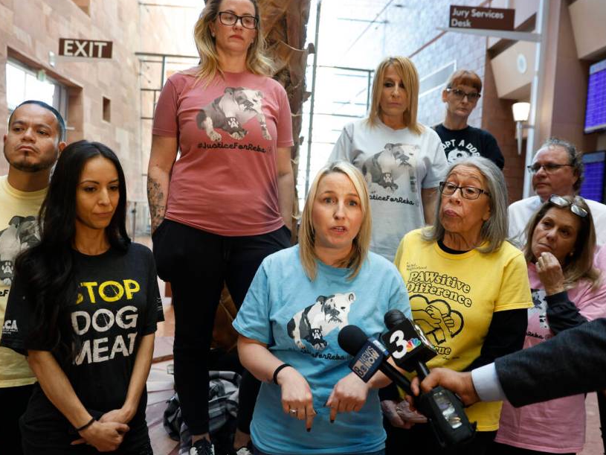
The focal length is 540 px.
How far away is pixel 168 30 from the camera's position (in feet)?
61.5

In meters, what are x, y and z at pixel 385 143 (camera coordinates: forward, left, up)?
(2.64, -0.40, 0.41)

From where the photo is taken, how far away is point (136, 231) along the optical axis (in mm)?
15406

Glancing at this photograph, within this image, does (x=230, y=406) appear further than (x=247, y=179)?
Yes

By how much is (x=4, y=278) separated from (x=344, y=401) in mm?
1287

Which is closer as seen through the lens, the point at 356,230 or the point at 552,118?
the point at 356,230

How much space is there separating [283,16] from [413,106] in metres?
0.96

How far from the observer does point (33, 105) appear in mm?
2083

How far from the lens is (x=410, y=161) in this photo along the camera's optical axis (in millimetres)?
2589

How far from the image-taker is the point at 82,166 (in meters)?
1.83

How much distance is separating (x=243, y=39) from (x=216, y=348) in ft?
6.45

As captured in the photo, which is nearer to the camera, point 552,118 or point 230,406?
point 230,406

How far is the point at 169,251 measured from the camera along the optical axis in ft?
7.16

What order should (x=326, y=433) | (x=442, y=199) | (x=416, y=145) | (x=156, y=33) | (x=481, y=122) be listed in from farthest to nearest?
1. (x=156, y=33)
2. (x=481, y=122)
3. (x=416, y=145)
4. (x=442, y=199)
5. (x=326, y=433)

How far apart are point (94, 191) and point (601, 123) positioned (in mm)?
7910

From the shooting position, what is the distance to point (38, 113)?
2.06 m

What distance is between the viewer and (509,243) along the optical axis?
2.10m

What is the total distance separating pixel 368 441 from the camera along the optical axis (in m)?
1.71

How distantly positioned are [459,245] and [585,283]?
2.15ft

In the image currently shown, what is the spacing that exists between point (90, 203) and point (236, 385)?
1.67 metres

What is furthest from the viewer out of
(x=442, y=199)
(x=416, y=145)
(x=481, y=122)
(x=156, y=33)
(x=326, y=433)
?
(x=156, y=33)

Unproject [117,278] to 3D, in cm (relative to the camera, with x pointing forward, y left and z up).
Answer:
(184, 63, -17)

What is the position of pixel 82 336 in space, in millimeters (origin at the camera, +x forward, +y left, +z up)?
(1749, 712, -351)
